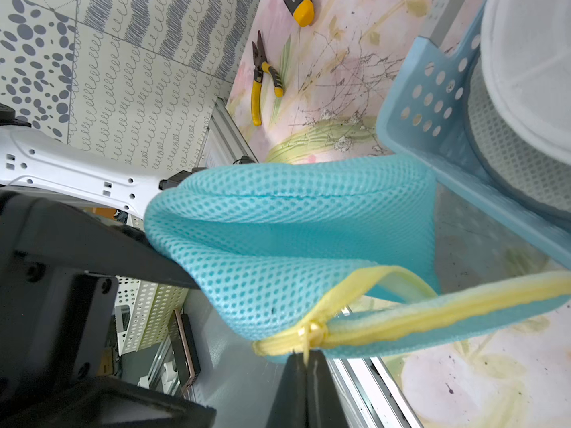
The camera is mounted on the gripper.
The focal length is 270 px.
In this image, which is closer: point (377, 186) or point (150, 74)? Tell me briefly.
Point (377, 186) is in front.

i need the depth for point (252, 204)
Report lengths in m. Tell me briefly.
0.120 m.

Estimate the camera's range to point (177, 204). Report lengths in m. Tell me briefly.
0.128 m or so.

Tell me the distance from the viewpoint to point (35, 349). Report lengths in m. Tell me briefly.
Depth: 0.120 m.

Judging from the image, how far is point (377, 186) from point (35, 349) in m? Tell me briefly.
My estimate is 0.161 m.

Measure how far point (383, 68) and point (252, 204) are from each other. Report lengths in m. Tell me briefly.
approx 0.252 m

